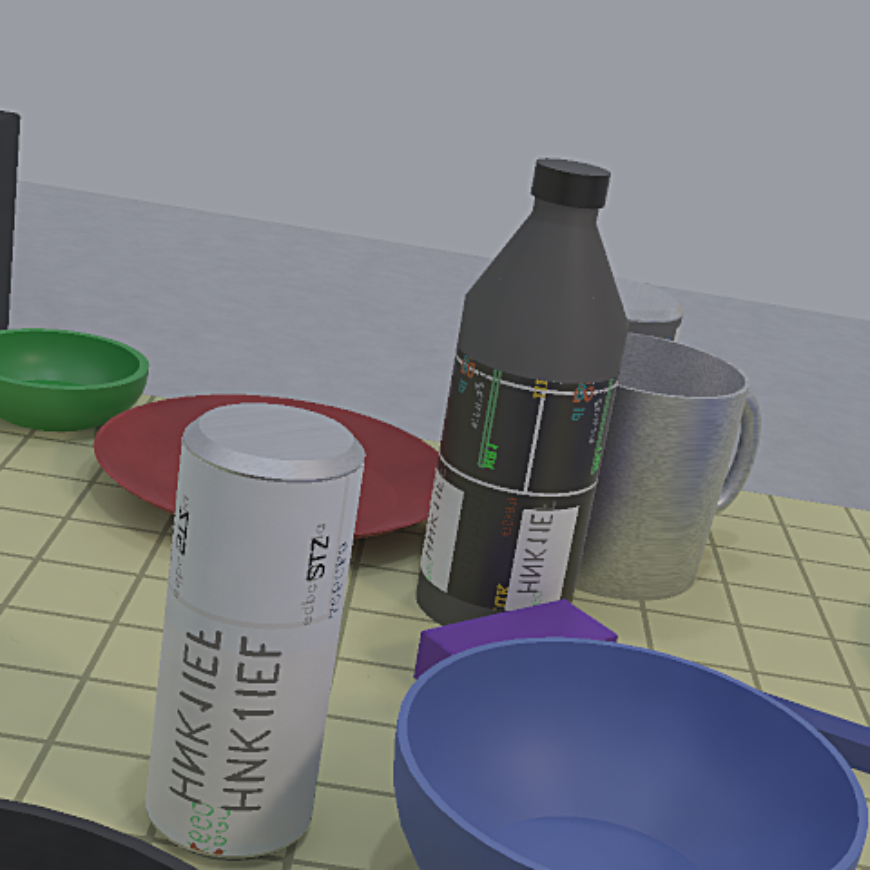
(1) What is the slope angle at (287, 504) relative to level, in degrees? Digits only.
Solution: 90
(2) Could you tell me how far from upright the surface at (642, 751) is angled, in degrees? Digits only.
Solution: 32
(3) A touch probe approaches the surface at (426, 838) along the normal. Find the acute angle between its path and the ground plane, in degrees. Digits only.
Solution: 8
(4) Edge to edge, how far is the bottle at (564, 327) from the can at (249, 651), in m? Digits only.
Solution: 0.139
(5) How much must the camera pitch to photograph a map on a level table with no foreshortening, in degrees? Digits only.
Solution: 70
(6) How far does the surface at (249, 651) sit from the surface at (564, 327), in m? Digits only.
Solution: 0.206
